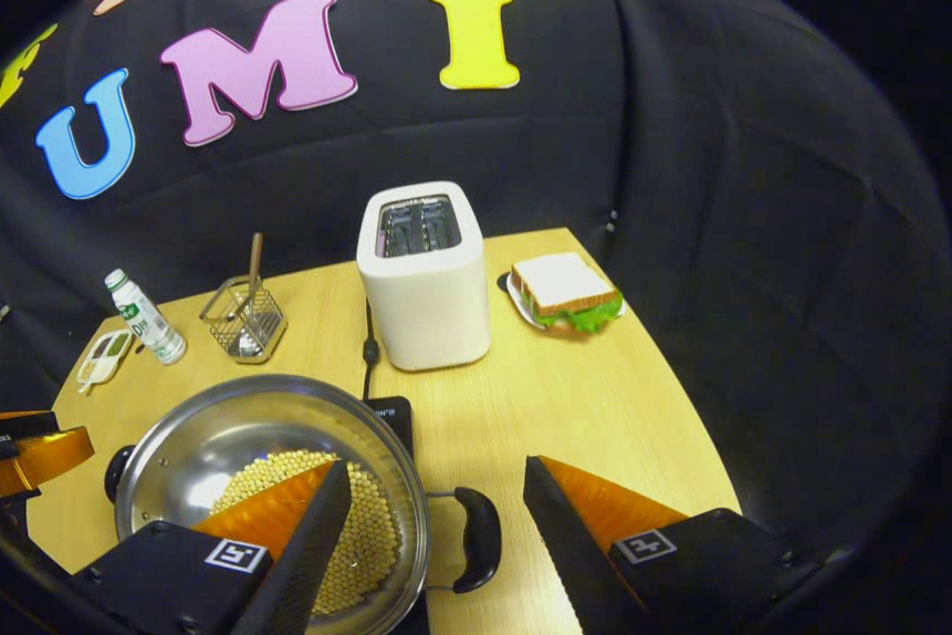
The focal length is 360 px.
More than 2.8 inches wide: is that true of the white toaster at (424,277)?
yes

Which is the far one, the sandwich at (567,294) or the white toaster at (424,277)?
The sandwich is the farther one.

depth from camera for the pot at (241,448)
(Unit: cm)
Depth: 23.8 centimeters.

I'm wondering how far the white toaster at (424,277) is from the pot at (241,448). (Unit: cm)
That's roughly 22.9 centimeters.

